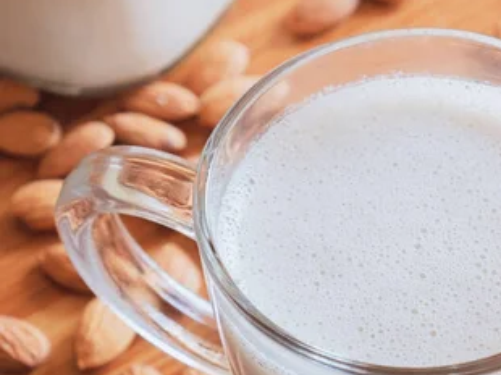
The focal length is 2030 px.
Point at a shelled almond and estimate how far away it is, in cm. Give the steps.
Position in the image: (146, 131)
Opposite edges: (104, 120), (186, 143)
Size in pixels = sqrt((186 - 104)**2 + (143 - 120)**2) = 85 px
Actual size ~ 2.1 cm
Distance from the camera = focal length * actual size / size in pixels = 2030 * 2.1 / 85 = 50.2 cm
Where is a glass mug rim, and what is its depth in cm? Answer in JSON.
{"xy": [467, 366], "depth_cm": 36.4}
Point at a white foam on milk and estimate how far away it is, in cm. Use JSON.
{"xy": [417, 222], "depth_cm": 40.1}
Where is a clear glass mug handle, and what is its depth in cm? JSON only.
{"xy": [128, 259], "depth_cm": 44.0}
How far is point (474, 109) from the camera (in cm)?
42.0
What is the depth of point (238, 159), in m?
0.411
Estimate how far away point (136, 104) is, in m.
0.510
